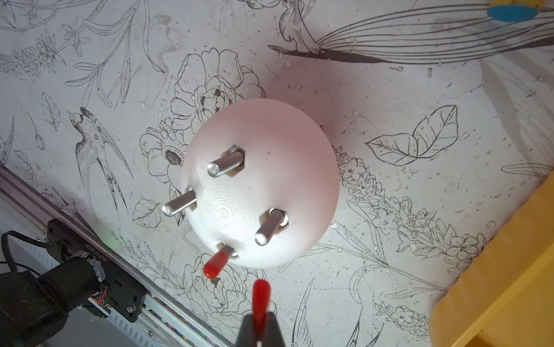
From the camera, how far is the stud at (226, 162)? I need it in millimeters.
133mm.
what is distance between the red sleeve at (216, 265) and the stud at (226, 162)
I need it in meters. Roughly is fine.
0.06m.
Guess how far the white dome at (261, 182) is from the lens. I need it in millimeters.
139mm.
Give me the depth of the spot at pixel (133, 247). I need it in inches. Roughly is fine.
14in.
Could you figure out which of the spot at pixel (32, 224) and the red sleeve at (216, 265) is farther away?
The spot at pixel (32, 224).
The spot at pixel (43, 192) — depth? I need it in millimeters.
381mm.
